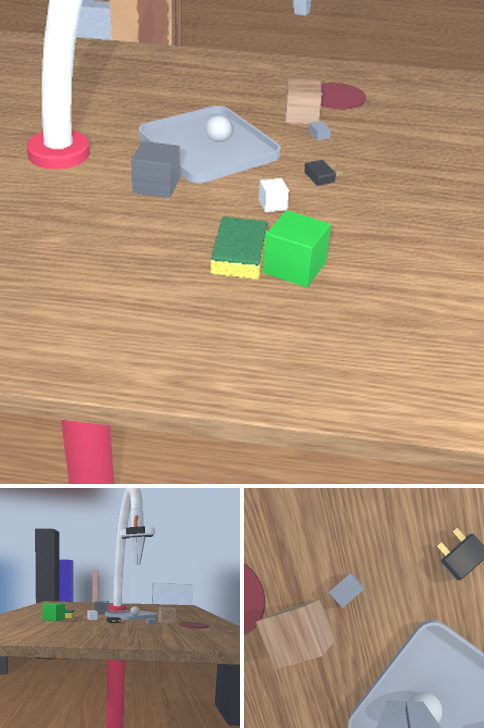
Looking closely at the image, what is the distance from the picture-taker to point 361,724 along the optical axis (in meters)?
0.341

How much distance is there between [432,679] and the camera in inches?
12.56

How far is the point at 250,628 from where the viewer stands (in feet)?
1.103

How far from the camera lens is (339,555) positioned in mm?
311

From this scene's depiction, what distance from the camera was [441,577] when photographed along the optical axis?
0.300 metres

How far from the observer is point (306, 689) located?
346mm

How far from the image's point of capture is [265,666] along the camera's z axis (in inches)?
13.67
